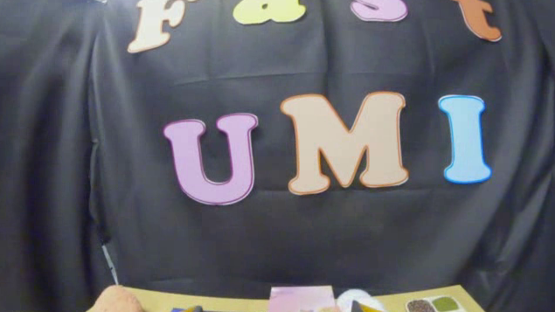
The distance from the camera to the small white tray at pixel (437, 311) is 55 cm.
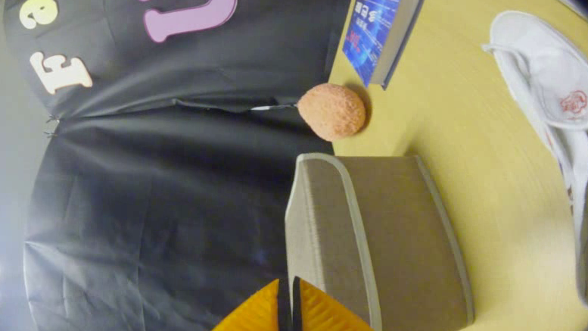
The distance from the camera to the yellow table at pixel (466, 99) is 22 cm.
